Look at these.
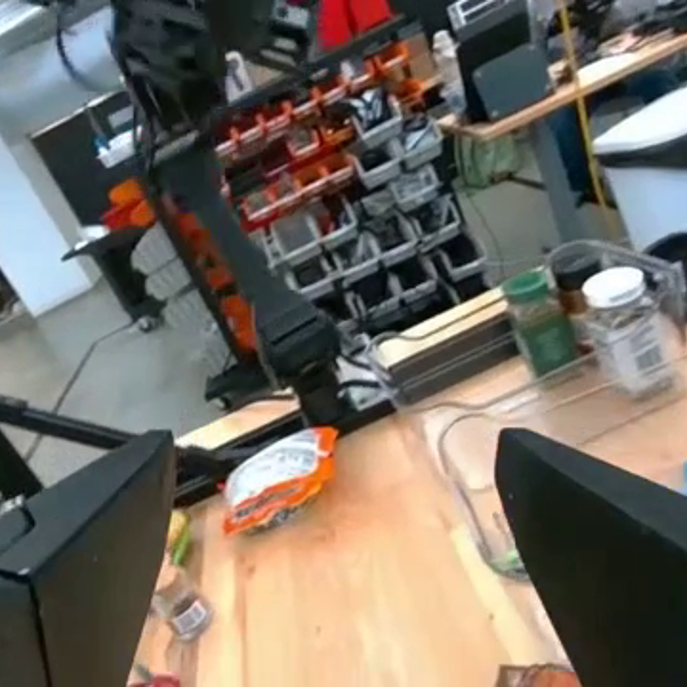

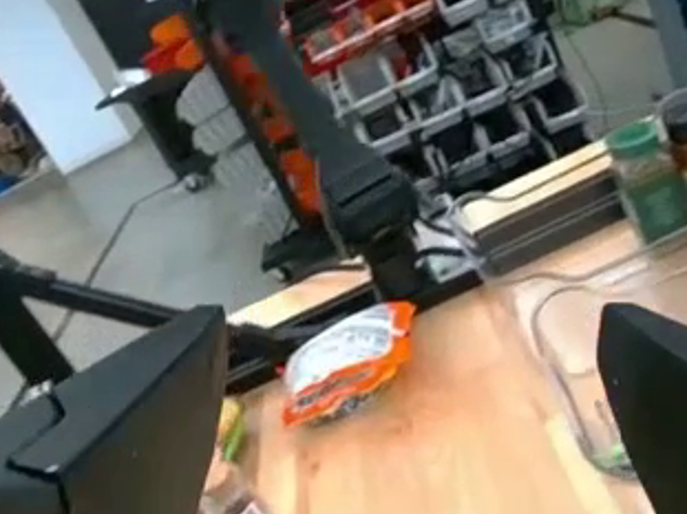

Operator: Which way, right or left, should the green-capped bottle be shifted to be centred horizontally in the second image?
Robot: left
